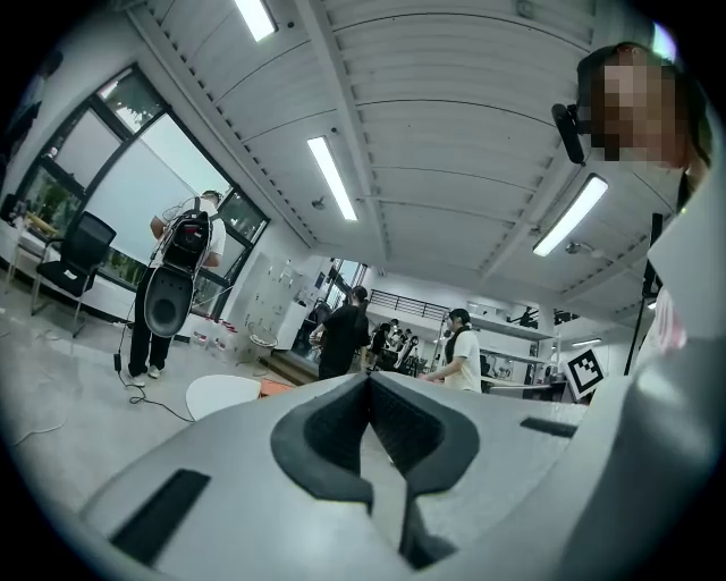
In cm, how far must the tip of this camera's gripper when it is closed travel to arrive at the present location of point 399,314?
560.2

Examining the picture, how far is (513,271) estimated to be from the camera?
263.8cm

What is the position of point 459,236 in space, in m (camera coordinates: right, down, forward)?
(1.487, -0.841, 2.457)

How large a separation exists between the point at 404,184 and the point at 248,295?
2907 mm

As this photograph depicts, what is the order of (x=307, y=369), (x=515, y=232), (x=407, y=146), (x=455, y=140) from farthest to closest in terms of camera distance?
(x=307, y=369) > (x=515, y=232) > (x=407, y=146) > (x=455, y=140)

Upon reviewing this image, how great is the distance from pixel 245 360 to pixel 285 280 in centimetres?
161.9

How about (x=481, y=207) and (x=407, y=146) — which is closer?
(x=407, y=146)

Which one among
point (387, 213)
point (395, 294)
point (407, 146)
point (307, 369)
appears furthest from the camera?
point (395, 294)

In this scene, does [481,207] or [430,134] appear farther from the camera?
[481,207]

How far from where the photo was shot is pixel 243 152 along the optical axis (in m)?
1.899

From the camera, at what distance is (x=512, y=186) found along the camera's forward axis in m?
1.378

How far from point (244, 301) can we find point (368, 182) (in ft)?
8.661

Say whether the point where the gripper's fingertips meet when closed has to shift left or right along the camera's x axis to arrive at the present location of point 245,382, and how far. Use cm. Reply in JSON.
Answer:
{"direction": "left", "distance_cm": 59.9}

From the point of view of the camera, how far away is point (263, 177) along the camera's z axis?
241.7 cm

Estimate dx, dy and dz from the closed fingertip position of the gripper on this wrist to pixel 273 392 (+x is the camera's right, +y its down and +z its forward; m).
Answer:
(-0.387, 0.370, 0.489)

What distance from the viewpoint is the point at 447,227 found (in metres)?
2.387

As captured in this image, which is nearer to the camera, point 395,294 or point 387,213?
point 387,213

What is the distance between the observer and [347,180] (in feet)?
7.179

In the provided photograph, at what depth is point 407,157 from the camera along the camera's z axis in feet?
5.236

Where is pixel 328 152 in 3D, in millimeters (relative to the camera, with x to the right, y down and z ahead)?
(-375, -1376, 1434)

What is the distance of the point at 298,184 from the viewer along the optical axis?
2.501m

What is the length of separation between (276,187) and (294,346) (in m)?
3.865

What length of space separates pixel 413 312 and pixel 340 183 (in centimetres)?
461.7

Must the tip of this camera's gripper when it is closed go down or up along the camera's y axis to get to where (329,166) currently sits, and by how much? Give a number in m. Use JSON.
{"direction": "up", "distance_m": 1.388}

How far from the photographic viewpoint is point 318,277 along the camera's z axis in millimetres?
4980

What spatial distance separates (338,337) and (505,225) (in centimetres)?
256.0

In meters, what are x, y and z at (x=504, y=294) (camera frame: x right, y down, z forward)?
(2.887, 0.100, 3.022)
